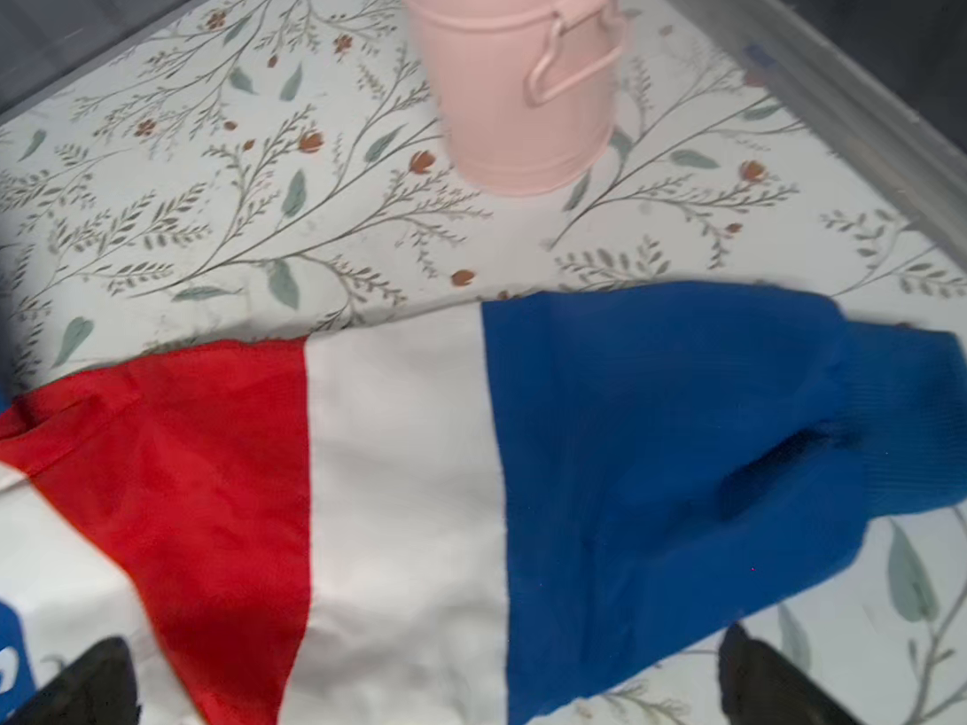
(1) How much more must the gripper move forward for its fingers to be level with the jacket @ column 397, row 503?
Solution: The remaining forward travel before the fingers are even with the jacket @ column 397, row 503 is 143 millimeters.
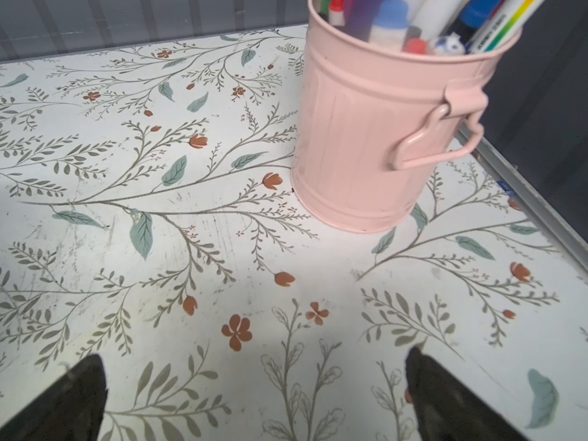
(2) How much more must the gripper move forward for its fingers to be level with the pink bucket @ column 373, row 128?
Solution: The remaining forward travel before the fingers are even with the pink bucket @ column 373, row 128 is 87 millimeters.
